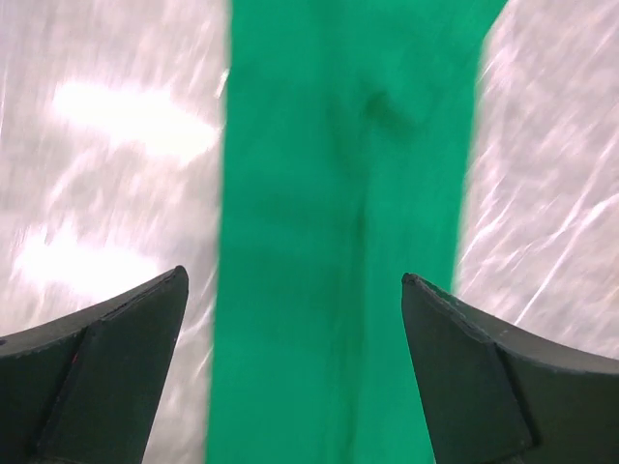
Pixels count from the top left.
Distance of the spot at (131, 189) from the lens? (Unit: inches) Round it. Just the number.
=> 11
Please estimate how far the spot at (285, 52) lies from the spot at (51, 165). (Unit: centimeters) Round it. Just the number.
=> 19
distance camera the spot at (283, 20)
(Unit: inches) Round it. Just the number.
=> 12
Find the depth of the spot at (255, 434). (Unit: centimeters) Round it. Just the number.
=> 35
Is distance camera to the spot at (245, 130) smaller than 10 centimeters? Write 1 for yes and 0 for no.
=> 0
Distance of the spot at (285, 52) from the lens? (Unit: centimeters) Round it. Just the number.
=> 30
